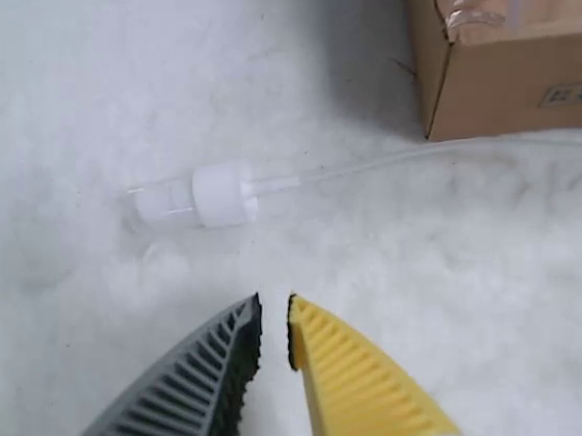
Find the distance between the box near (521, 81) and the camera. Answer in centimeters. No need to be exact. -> It's 14 centimeters away.
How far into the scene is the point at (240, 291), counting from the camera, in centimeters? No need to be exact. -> Maybe 16 centimeters.
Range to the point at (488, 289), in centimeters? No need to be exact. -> It's roughly 15 centimeters from the lens.
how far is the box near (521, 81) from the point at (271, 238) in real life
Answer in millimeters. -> ~94 millimeters
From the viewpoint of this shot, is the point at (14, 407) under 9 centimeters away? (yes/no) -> No
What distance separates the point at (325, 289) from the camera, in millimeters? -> Somewhere near 159 millimeters.
